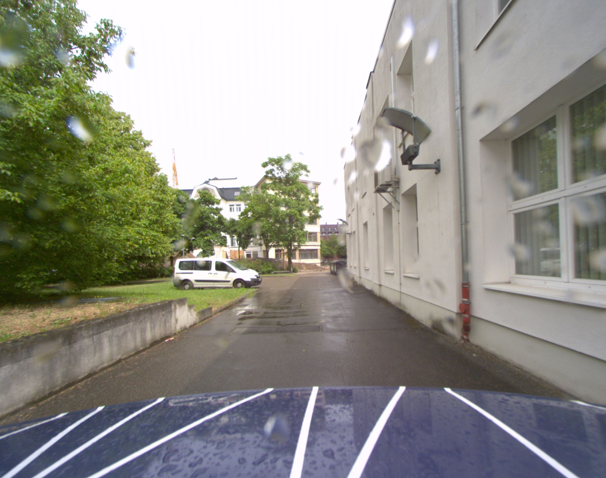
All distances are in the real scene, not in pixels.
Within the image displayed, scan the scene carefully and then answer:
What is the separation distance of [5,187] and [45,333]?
2.59 metres

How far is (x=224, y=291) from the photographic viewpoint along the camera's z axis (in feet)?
43.8

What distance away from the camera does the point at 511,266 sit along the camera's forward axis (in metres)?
3.71

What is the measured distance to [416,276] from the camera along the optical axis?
699cm

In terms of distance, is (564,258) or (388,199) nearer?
(564,258)

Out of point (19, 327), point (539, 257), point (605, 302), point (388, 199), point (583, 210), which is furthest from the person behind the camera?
point (388, 199)

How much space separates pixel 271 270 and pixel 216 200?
10618mm

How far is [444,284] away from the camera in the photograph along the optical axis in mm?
4689

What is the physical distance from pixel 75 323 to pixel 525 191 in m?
7.55

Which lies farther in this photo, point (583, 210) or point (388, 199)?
point (388, 199)

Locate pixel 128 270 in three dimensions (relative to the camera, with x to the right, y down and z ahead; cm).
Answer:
(-1255, 234, 1909)

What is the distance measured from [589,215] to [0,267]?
1071cm

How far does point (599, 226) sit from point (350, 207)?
649 inches

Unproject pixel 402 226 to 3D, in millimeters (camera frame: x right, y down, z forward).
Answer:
(2809, -346, 7176)

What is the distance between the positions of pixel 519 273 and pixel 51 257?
907 centimetres

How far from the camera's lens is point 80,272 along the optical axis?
7089 mm

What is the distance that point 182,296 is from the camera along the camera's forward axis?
11.7 metres

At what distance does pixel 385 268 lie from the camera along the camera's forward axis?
9.02 metres

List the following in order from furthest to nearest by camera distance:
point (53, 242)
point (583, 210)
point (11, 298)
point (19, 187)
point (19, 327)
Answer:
point (11, 298), point (53, 242), point (19, 187), point (19, 327), point (583, 210)

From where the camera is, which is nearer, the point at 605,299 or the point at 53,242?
the point at 605,299

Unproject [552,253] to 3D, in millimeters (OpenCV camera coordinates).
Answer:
(3451, 196, 3366)

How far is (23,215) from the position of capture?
5515 millimetres

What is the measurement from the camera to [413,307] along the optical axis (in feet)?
20.6
